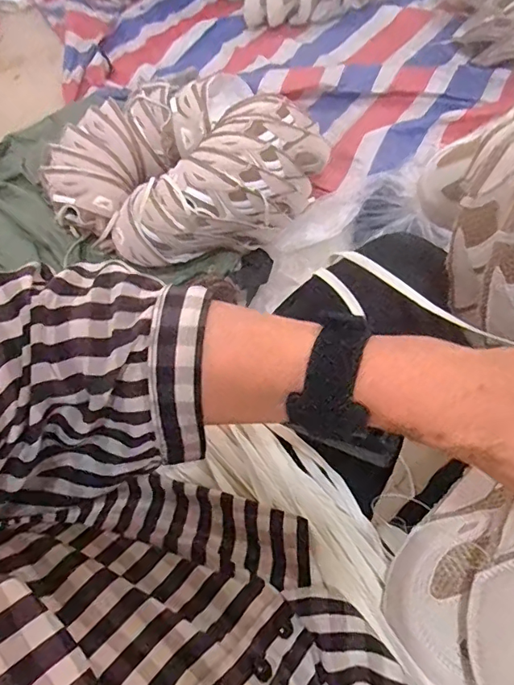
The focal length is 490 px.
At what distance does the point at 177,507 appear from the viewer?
0.336 meters

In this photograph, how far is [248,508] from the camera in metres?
0.324

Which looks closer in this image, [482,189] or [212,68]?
[482,189]

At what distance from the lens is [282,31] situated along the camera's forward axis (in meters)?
1.287

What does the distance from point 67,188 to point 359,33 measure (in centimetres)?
87.4

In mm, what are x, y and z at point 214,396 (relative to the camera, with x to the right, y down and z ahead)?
(-19, 25, 224)

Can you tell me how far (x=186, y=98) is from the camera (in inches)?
36.84

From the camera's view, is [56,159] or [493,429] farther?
[56,159]

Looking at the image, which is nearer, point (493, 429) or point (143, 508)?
point (493, 429)

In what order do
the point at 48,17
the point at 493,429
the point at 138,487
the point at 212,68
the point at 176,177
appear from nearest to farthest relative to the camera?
the point at 493,429 → the point at 138,487 → the point at 176,177 → the point at 212,68 → the point at 48,17

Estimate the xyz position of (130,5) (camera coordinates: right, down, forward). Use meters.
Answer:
(-0.361, -0.958, 1.389)

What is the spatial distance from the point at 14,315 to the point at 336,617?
8.74 inches

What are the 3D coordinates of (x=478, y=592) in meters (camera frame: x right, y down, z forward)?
(0.109, 0.123, 0.240)

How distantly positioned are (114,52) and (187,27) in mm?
219

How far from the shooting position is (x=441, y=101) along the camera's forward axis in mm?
1137

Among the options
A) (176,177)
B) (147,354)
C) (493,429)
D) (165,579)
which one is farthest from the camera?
(176,177)

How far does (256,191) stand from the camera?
859mm

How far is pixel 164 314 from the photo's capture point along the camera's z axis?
0.731 ft

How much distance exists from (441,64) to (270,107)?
53.9 centimetres

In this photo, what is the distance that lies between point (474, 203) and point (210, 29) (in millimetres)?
1318

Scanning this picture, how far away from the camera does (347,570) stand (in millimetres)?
300

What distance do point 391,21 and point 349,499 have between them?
1319 millimetres

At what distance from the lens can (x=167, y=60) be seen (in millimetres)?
1313
